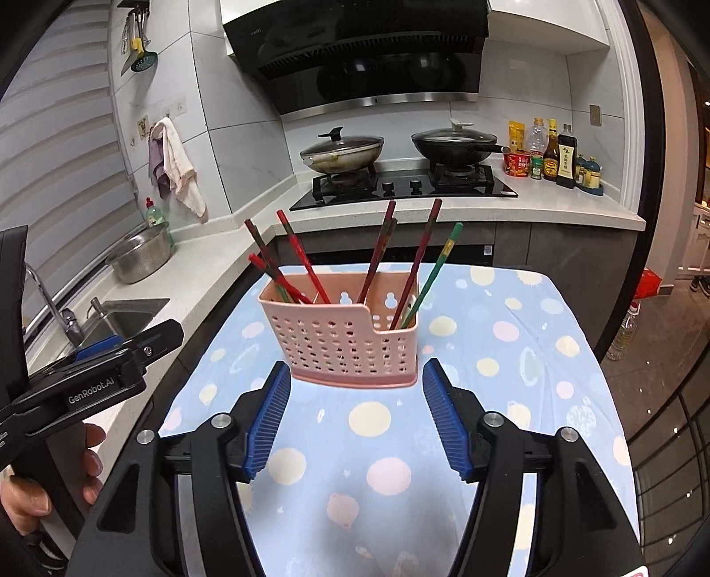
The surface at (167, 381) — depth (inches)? Close to 15.9 in.
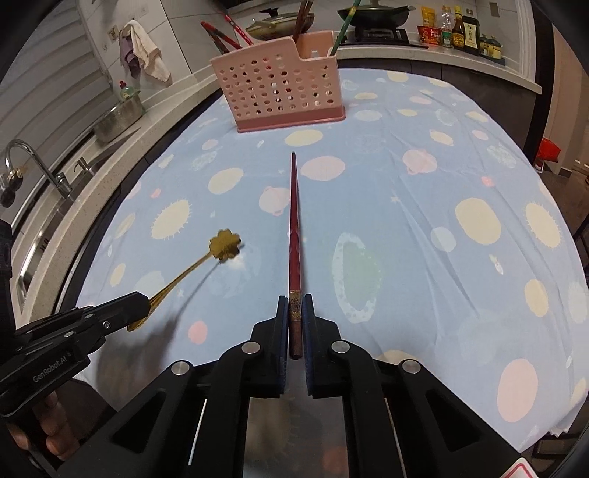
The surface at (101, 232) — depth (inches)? Close to 12.0 in.
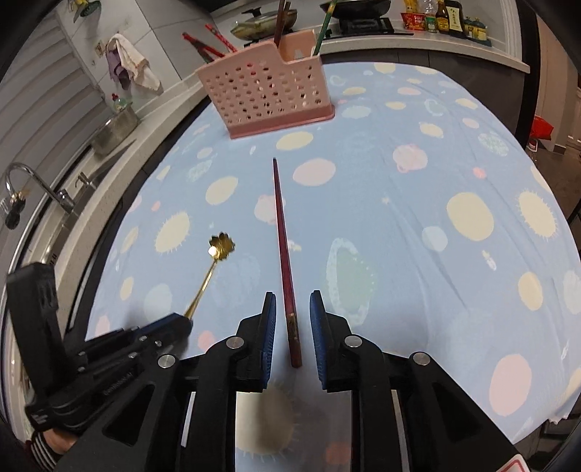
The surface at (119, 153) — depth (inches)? Close to 19.4 in.
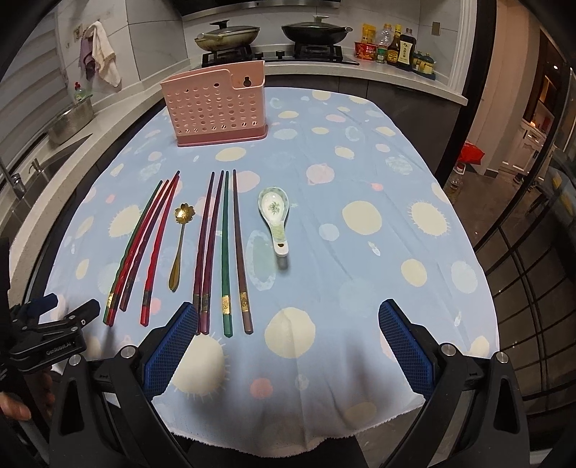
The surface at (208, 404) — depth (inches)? Close to 5.7 in.
